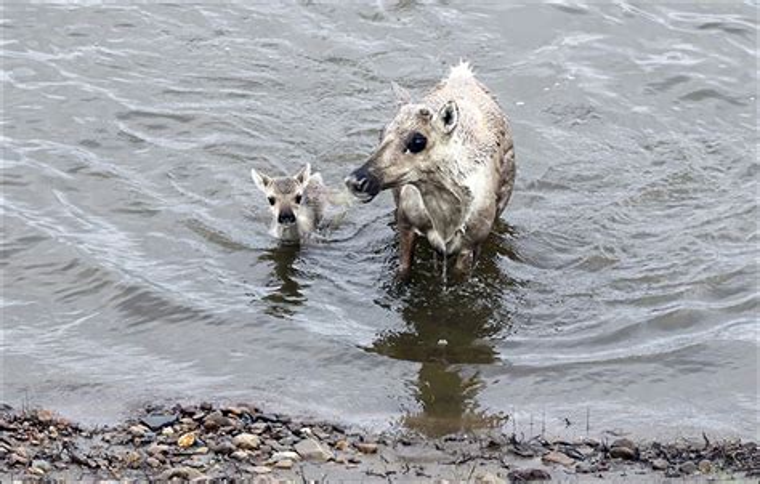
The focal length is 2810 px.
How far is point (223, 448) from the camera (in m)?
16.17
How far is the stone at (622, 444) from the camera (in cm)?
1678.1
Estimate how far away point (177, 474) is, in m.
15.34
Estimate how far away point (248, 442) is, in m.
16.41
